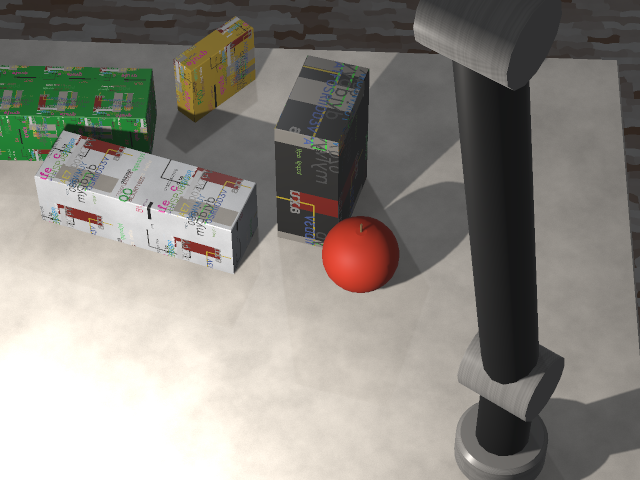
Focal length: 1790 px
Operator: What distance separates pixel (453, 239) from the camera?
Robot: ~1.80 meters.
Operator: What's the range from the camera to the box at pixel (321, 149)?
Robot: ~1.68 meters.
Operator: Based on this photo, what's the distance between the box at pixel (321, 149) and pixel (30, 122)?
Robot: ~0.33 meters.
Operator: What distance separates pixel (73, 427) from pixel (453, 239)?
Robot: ~0.43 meters.
